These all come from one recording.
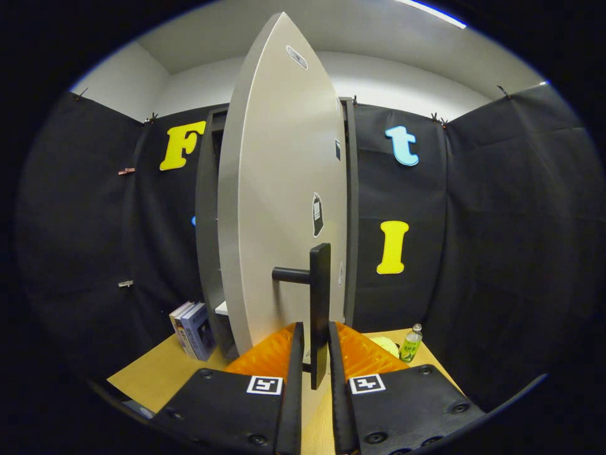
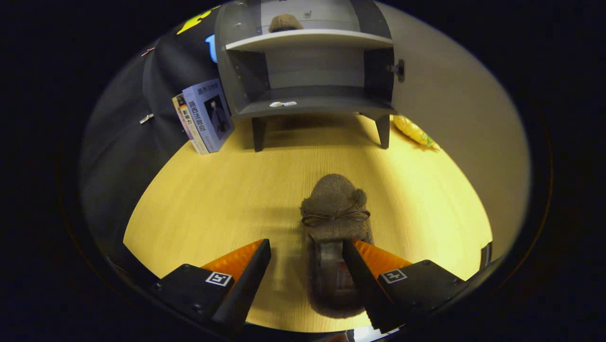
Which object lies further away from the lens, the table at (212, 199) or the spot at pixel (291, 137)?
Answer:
the spot at pixel (291, 137)
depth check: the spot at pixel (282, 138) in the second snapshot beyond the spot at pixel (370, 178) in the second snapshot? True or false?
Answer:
true
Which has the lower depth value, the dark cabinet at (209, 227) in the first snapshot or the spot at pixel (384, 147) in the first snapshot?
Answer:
the dark cabinet at (209, 227) in the first snapshot
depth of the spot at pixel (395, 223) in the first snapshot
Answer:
34.7 inches
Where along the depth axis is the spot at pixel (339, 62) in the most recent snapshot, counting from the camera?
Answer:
16.2 inches
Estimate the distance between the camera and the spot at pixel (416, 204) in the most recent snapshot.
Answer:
9.1 inches
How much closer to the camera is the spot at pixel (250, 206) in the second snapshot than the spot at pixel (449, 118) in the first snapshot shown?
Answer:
23.4 inches
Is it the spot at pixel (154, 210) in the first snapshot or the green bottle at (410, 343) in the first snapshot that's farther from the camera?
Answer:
the spot at pixel (154, 210) in the first snapshot
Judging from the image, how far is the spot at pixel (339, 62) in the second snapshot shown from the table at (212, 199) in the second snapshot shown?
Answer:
25.3 inches
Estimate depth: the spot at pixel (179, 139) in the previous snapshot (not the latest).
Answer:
34.1 inches
